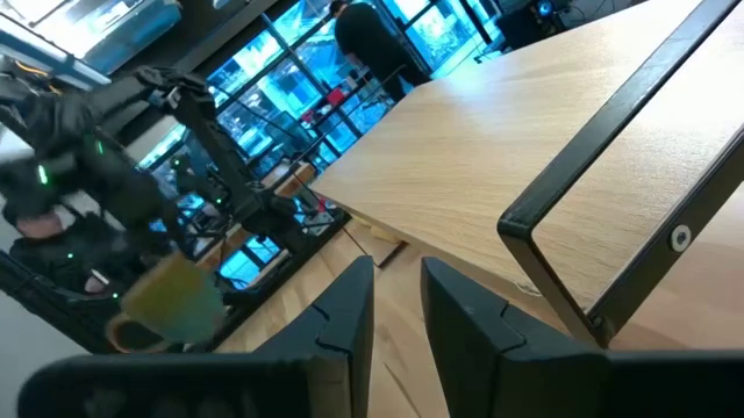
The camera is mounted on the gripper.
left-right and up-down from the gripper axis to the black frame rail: 1.9 inches to the right and 0.2 inches down
